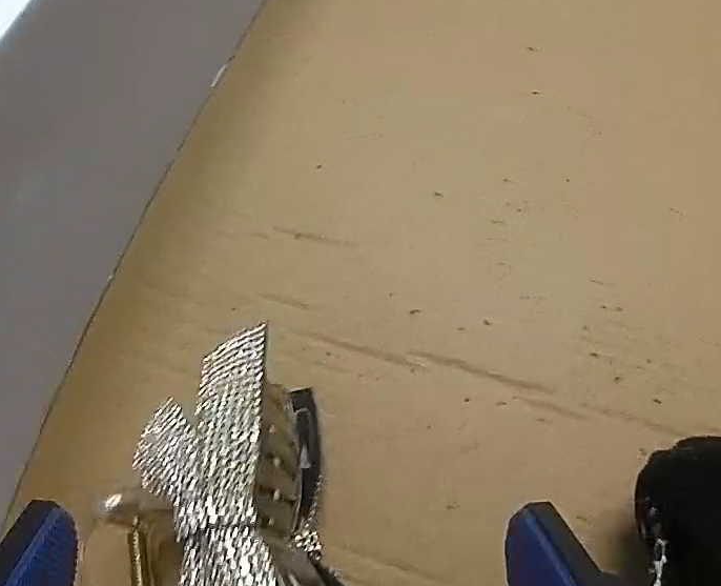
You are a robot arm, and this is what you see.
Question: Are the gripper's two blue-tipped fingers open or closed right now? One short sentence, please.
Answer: The two fingers are open, with a wide gap between them.

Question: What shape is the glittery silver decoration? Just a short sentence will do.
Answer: It looks like a ribbon bow with flat, angled ends.

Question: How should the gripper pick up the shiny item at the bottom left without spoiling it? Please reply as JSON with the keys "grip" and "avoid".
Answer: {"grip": "close gently around the firmer body beneath the decoration", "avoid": "pulling or crushing the loose ribbon-like ends"}

Question: Depth to the box floor located at (564, 137), please. Report lengths in inches. Number only.
Answer: 8.5

